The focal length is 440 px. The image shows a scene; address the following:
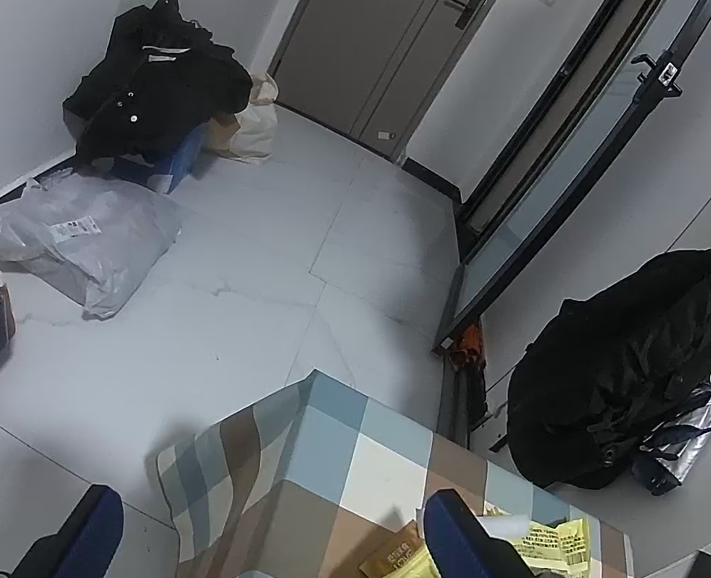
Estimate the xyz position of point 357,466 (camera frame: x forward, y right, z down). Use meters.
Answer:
(0.282, 0.004, 0.120)

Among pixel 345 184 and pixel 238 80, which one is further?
pixel 345 184

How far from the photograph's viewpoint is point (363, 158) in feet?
7.268

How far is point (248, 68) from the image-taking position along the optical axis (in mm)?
2168

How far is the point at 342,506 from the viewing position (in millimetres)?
252

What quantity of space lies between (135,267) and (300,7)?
76.93 inches

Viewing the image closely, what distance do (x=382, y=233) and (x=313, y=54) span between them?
4.130 ft

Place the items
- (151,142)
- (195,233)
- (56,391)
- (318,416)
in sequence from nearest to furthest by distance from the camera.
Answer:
(318,416)
(56,391)
(151,142)
(195,233)

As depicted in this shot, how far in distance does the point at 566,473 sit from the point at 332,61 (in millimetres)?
2257

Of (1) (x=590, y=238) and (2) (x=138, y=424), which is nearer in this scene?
(2) (x=138, y=424)

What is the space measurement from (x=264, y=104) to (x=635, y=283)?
4.253 feet

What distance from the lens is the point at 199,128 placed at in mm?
1080

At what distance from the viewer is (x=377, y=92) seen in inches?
88.92

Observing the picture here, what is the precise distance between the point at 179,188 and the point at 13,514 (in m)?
1.008

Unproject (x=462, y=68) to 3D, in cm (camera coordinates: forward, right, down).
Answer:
(209.7, 61.2, -119.1)

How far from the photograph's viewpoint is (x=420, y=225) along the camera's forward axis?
1.908 m

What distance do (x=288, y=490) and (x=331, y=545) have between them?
0.043 meters

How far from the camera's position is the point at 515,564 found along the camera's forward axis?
7.4 cm

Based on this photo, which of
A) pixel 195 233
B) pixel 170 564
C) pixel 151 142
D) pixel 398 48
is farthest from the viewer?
pixel 398 48

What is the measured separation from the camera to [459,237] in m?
2.032

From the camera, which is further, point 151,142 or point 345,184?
point 345,184

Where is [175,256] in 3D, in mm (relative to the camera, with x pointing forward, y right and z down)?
(986, -421, -89)

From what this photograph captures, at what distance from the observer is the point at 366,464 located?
11.30 inches
